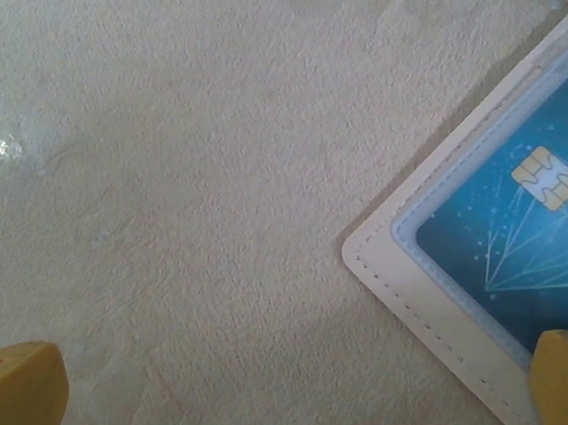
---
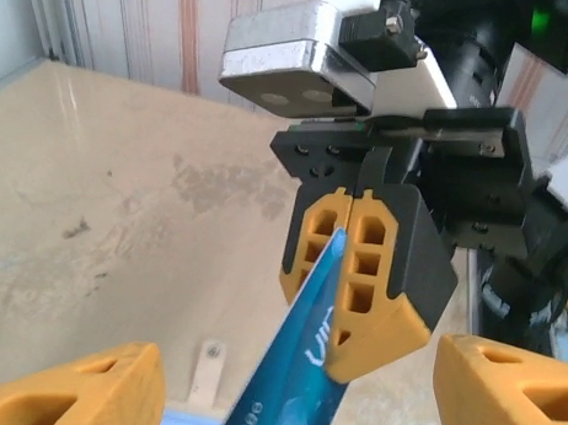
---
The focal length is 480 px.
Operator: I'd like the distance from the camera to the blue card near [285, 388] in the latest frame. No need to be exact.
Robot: About 15 centimetres.
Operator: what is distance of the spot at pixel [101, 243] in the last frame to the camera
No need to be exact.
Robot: Depth: 53 centimetres.
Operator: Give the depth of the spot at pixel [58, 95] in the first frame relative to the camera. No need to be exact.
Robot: Estimated at 13 centimetres.
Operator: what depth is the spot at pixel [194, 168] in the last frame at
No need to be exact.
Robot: Looks like 63 centimetres.
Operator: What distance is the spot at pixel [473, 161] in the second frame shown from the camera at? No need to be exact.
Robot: 18 centimetres or so.
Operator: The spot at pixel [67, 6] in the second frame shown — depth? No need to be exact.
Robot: It's 80 centimetres away.
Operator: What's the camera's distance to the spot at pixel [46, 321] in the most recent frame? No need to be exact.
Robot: I'd estimate 45 centimetres.
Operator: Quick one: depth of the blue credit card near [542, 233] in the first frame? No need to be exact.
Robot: The depth is 10 centimetres.
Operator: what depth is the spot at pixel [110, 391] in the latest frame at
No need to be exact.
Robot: It's roughly 7 centimetres from the lens.
